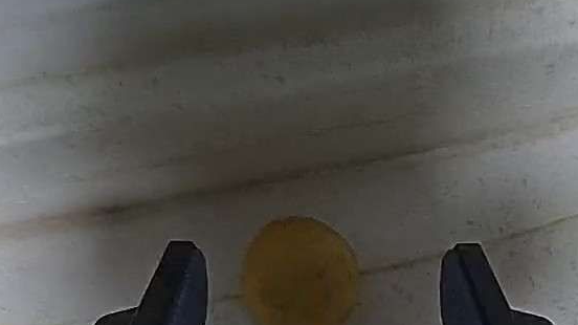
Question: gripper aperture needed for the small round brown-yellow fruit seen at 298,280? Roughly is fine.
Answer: ~0.03 meters

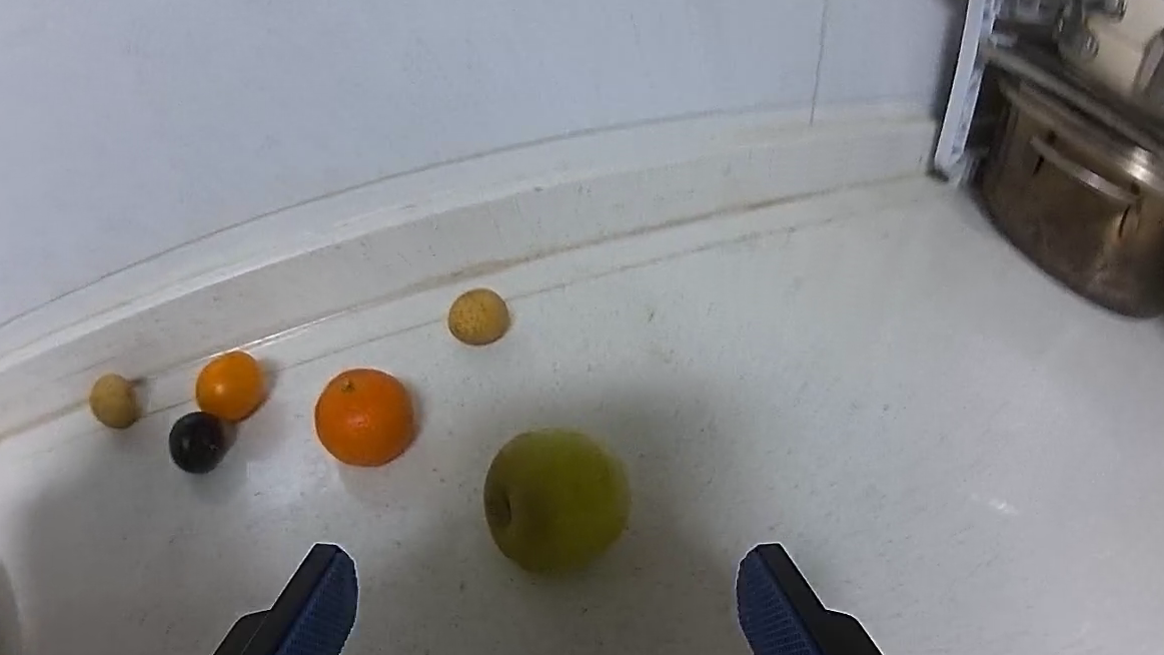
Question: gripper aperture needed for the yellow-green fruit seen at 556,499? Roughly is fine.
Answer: ~0.05 meters

